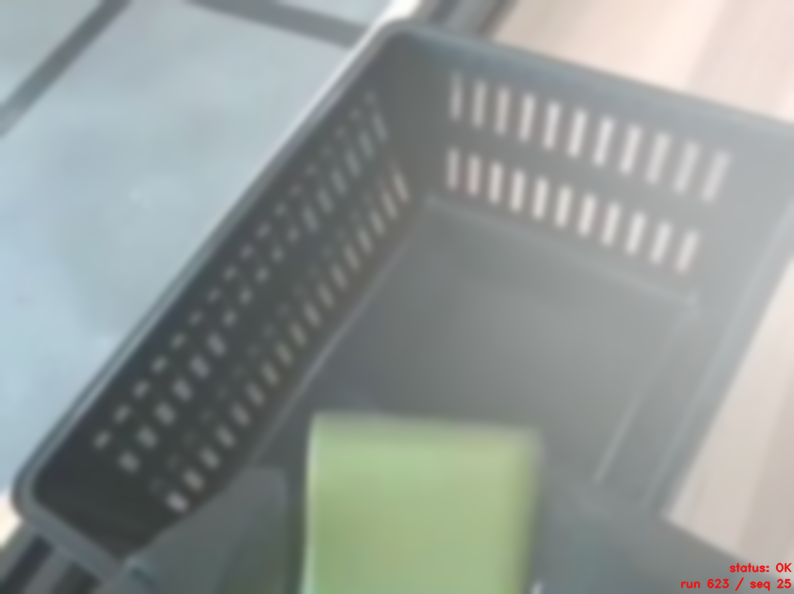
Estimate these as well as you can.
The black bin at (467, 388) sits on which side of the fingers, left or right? right
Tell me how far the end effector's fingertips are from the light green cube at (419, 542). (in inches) ~0.5 in
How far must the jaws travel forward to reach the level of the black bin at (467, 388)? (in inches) ~3.9 in
